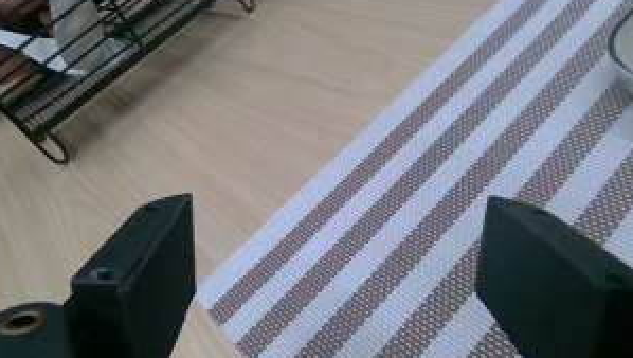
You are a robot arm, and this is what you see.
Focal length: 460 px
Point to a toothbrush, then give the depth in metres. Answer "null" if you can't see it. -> null
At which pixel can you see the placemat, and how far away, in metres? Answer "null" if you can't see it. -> (481,172), 0.19 metres
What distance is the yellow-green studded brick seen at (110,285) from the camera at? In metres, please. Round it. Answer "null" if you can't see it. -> null
